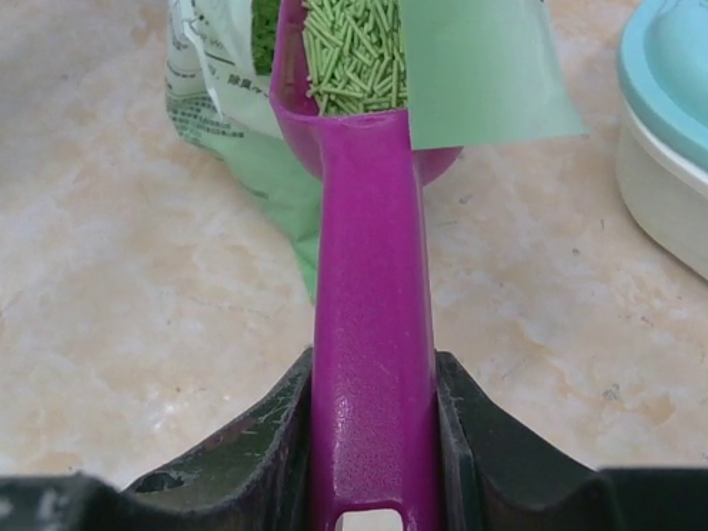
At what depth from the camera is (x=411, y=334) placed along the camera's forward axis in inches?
4.58

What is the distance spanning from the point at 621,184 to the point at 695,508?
1.284ft

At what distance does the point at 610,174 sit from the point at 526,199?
0.215 ft

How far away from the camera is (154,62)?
0.49 metres

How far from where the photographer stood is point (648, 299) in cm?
36.3

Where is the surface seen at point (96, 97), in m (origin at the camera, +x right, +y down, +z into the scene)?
(-0.188, -0.123, 0.470)

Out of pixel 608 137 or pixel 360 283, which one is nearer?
pixel 360 283

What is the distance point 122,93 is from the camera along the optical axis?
472mm

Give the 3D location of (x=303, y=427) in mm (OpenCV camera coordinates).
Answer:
(-9, 28, 108)

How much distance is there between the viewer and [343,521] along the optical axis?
10.0cm

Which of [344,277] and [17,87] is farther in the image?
[17,87]

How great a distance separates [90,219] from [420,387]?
35.4 centimetres

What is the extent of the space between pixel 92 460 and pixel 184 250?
0.13m

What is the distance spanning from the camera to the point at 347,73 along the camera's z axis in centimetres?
18.9

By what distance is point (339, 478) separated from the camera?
0.10 metres

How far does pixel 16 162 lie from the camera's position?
0.44 m

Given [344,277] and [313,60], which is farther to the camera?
[313,60]

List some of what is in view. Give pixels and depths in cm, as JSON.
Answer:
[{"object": "purple scoop", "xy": [373, 260], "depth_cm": 12.8}]
